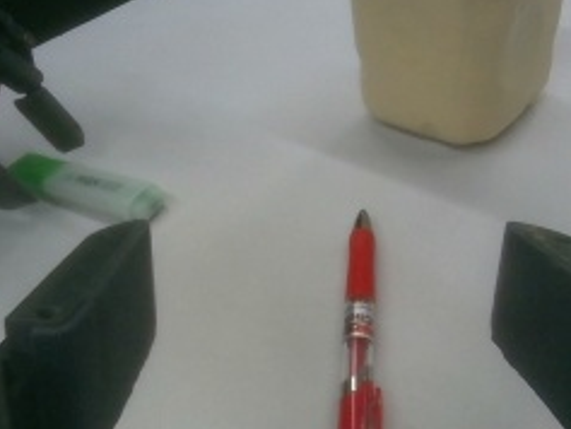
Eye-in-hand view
excess range of the highlighter located at (92, 186) relative to the red pen located at (357, 314) ... 9.5 cm
lens-to-beige square cup located at (454, 25) distance ... 23.1 cm
estimated depth of the spot at pixel (408, 362) ... 19.4 cm
3D dist the red pen located at (357, 314) to the highlighter located at (92, 186) ... 17.5 cm
more distant: the spot at pixel (560, 374) or the spot at pixel (283, 261) ... the spot at pixel (283, 261)
